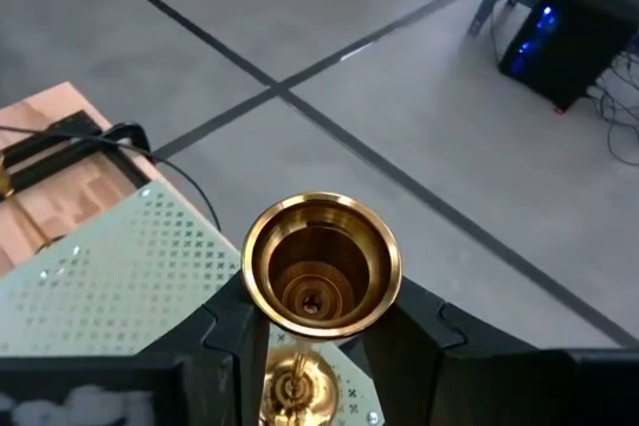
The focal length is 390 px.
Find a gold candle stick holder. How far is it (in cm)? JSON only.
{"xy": [322, 265], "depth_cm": 10.4}
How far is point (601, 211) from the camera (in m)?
1.743
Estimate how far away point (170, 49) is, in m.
2.176
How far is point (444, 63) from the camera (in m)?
2.303
